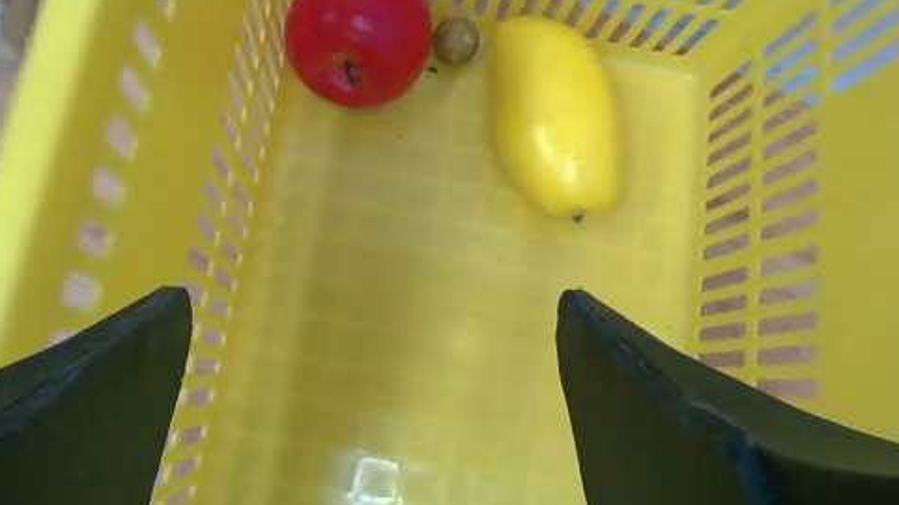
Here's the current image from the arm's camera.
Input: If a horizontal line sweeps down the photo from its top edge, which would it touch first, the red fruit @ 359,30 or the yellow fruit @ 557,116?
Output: the red fruit
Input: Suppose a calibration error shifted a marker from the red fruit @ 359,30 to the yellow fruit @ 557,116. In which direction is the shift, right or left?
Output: right
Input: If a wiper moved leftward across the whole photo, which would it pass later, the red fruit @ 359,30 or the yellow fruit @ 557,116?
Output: the red fruit
